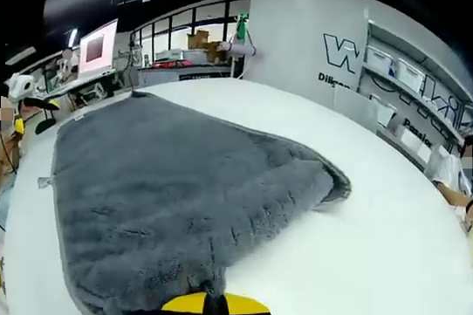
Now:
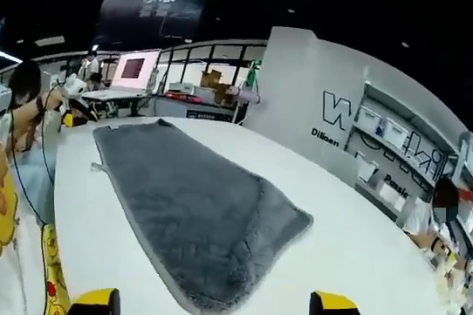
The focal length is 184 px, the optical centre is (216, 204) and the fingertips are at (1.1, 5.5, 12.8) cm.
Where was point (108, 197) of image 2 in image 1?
[48, 221]
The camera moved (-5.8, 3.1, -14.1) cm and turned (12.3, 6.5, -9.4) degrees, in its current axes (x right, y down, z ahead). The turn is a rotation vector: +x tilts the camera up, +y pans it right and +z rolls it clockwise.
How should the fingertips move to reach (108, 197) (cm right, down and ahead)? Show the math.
In image 1: (48, 221)
Lens distortion: too large to triangulate
Estimated depth ~ 26.9 cm
Right of the camera ~ -17.9 cm
Down from the camera ~ -1.2 cm
From the fingertips = (right, down, depth) - fingertips = (-17.9, -1.2, 26.9) - (1.1, 5.5, 12.8) = (-19.0, -6.7, 14.1) cm
Between the fingers? no
